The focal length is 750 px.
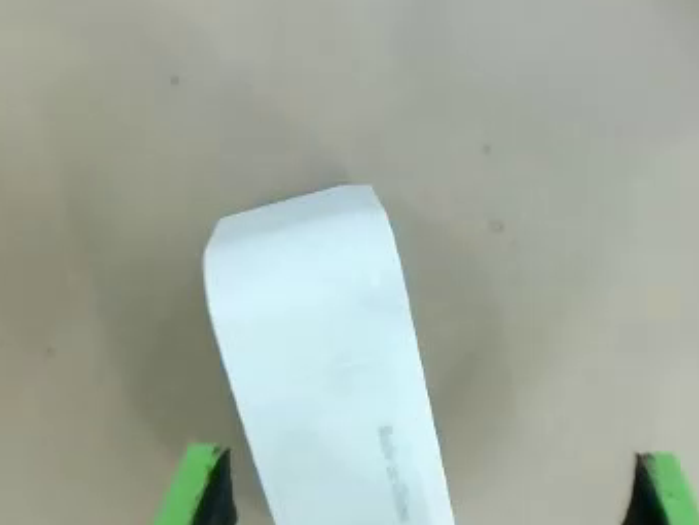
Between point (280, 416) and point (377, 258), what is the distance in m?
0.045

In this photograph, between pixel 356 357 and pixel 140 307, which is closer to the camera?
pixel 356 357

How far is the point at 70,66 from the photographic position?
23.1 centimetres

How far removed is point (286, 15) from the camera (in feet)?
0.732

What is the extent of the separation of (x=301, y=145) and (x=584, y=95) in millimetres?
91

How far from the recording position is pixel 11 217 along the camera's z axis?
24.4 cm

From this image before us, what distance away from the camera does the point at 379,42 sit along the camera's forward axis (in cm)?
22.3

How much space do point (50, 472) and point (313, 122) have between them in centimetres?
16.9

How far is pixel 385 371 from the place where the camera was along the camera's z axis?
175mm

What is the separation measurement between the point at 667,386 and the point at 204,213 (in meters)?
0.172

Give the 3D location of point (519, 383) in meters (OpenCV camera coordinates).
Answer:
(0.058, 0.042, 0.251)

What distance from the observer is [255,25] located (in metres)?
0.225

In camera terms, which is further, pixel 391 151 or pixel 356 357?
pixel 391 151

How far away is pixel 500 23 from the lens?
22.0cm

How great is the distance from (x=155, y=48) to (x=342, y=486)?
0.145 metres

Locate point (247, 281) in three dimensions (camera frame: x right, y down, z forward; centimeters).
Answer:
(-2.4, 0.4, 17.3)

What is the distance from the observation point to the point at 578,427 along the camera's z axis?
10.05 inches

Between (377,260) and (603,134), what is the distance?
102mm

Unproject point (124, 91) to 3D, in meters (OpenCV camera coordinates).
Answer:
(-0.073, -0.055, 0.232)

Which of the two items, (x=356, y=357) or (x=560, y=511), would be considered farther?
(x=560, y=511)

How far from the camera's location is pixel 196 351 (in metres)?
0.252
